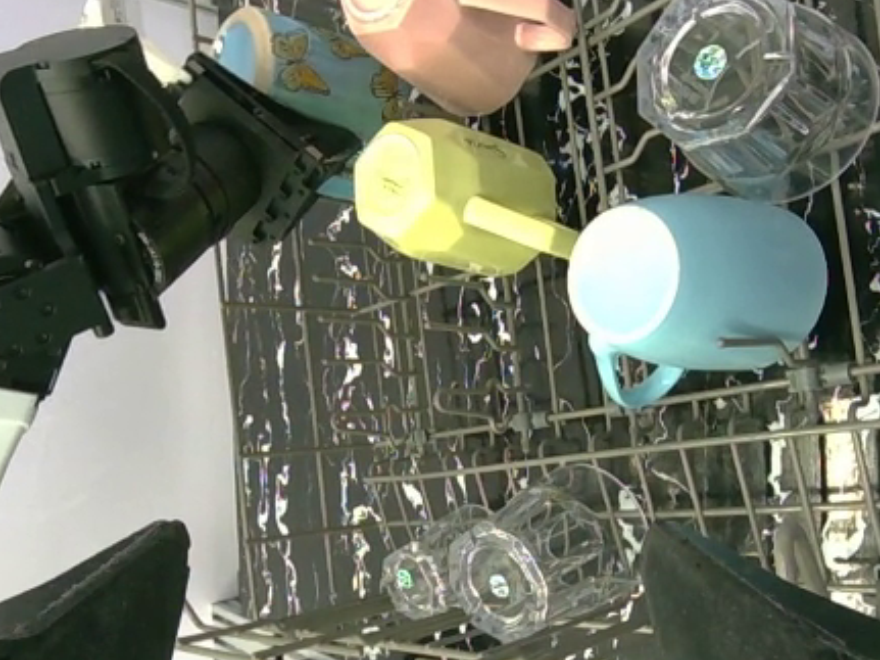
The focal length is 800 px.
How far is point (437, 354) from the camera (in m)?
0.64
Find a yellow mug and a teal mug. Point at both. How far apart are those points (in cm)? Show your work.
Yellow mug: at (452, 195), depth ≈ 42.9 cm
Teal mug: at (317, 72), depth ≈ 50.2 cm
Offset across the image ≈ 12.9 cm
Depth offset = 50.2 - 42.9 = 7.3 cm
Distance = sqrt(offset across the image^2 + depth offset^2) = sqrt(12.9^2 + 7.3^2) = 14.8 cm
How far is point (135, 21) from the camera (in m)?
0.89
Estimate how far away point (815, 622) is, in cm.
9.4
